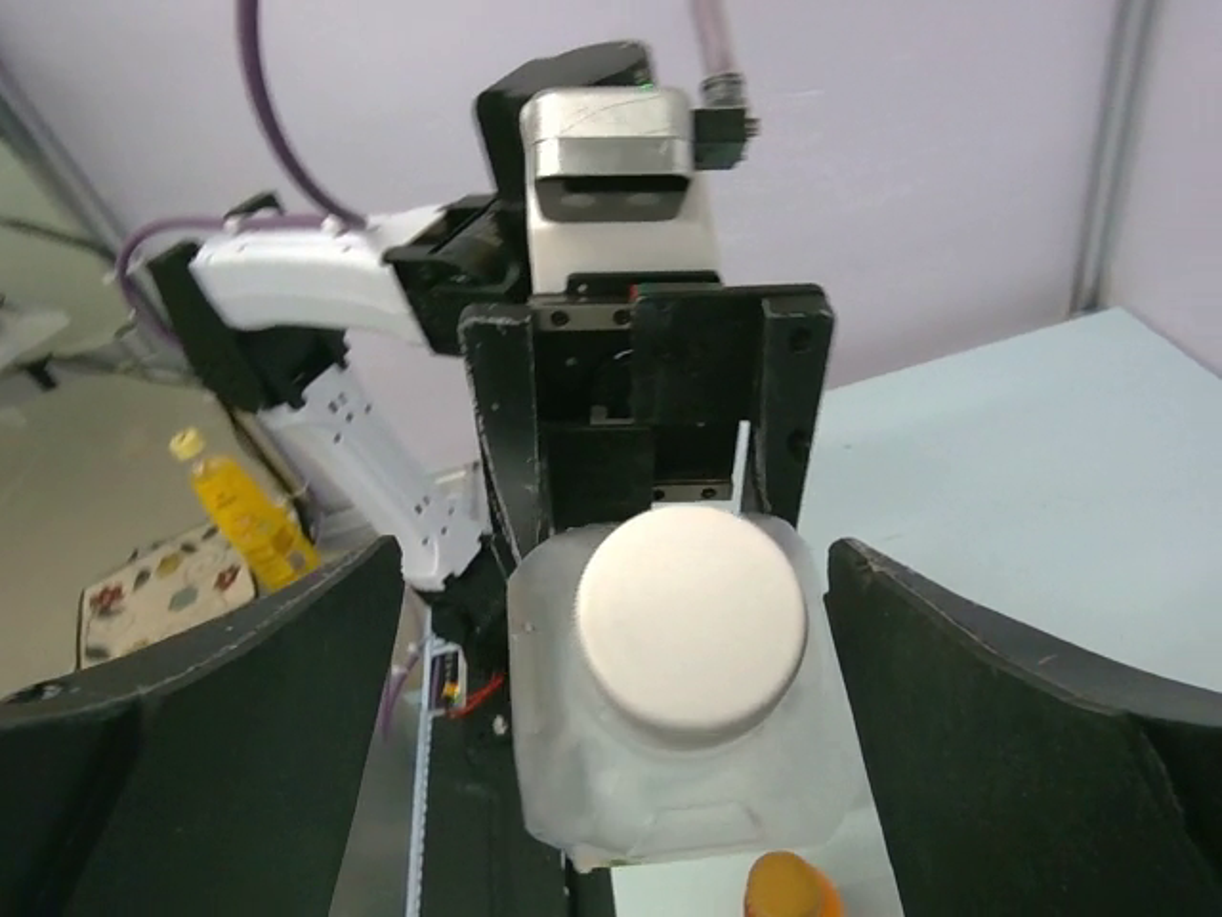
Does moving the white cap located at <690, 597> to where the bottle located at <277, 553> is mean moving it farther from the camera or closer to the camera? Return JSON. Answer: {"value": "farther"}
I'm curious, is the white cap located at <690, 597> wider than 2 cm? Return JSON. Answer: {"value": true}
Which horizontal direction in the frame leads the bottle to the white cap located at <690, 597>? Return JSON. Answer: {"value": "right"}
